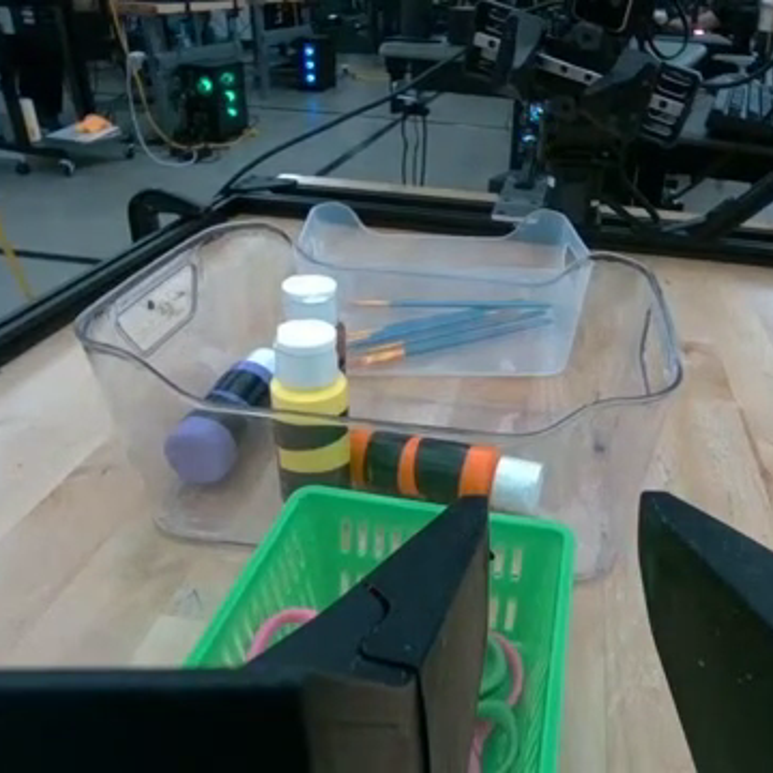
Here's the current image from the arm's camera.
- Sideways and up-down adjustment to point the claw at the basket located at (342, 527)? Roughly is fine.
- I'd say 71 millimeters left and 91 millimeters down.
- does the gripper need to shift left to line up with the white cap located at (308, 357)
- yes
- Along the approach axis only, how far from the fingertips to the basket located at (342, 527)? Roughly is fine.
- 148 millimeters in the pointing direction.
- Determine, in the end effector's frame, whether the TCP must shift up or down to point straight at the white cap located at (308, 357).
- You'd move down.
